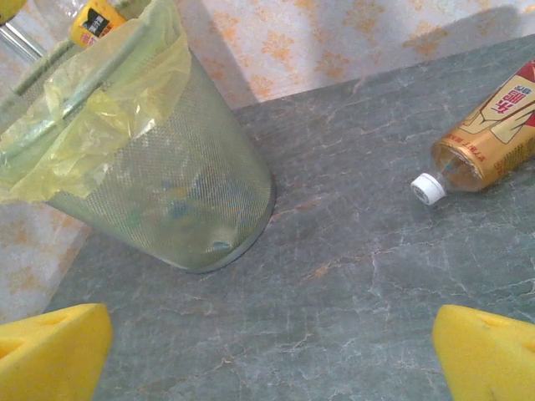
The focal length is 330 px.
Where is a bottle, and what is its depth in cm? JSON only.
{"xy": [493, 139], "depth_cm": 29.9}
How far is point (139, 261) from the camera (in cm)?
55.0
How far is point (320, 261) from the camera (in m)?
0.385
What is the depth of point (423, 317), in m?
0.299
